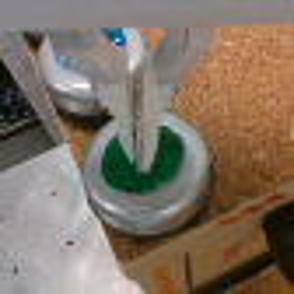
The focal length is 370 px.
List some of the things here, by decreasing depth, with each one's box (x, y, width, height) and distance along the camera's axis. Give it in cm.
- black keyboard: [0, 63, 38, 73], 171.8 cm
- perforated metal plate: [0, 144, 144, 150], 65.3 cm
- black plastic object: [262, 203, 32, 81], 25.7 cm
- cardboard box: [60, 24, 234, 270], 23.8 cm
- round silver button: [84, 112, 126, 122], 17.5 cm

